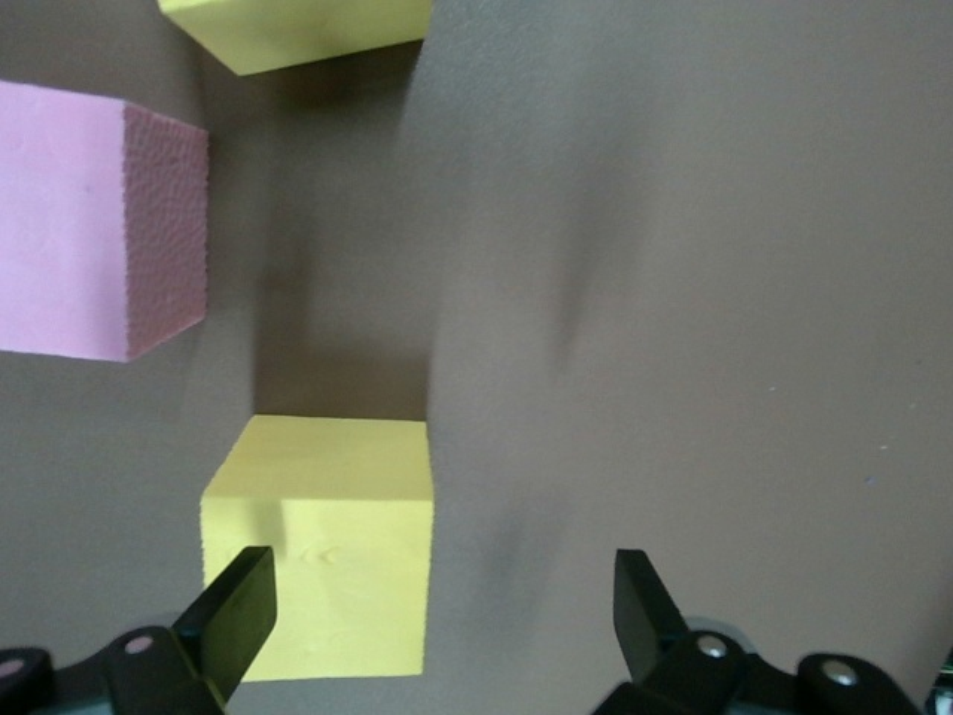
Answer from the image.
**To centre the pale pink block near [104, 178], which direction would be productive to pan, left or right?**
left

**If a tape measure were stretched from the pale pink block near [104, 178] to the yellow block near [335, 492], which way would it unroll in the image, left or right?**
right

